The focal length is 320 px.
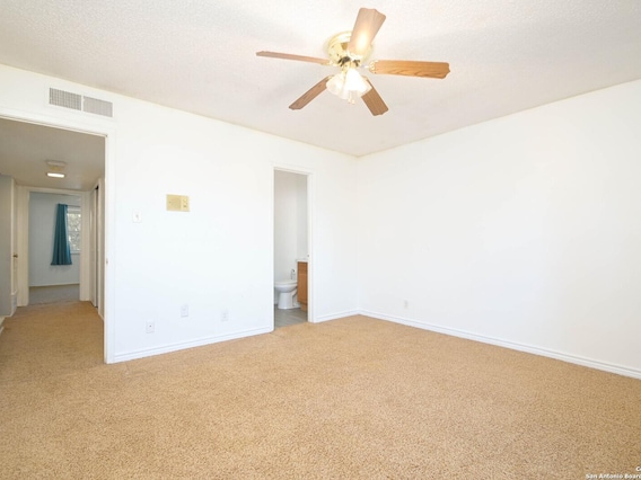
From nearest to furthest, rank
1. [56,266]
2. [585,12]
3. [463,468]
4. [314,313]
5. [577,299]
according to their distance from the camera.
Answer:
[463,468], [585,12], [577,299], [314,313], [56,266]

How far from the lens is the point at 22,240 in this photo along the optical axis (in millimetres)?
5648

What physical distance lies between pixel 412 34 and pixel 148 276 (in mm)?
2884

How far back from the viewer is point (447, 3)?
1699 millimetres

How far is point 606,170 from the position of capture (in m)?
2.62

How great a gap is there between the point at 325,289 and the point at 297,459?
9.29 feet

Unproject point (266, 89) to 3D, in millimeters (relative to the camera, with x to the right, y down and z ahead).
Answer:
(-448, -1266, 2674)

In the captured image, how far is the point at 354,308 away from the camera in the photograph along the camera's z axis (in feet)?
15.4

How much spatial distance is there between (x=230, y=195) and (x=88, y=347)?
2.11 metres

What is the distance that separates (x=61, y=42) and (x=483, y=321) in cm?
424

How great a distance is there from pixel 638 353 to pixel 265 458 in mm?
2913

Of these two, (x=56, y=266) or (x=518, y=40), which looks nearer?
(x=518, y=40)

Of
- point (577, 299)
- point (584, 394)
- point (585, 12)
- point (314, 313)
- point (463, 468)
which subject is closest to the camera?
point (463, 468)

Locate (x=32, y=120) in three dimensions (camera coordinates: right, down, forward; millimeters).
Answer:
(-2210, -922, 2457)

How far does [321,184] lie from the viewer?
4324 mm

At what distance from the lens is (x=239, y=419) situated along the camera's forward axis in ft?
6.20

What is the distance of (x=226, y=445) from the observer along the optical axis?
5.42 feet

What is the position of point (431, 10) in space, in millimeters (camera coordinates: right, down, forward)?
(614, -1266, 1747)

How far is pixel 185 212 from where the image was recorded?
318cm

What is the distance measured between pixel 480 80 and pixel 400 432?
2574 millimetres

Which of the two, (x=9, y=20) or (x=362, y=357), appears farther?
(x=362, y=357)

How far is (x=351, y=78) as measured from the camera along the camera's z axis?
187cm

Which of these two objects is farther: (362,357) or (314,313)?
(314,313)
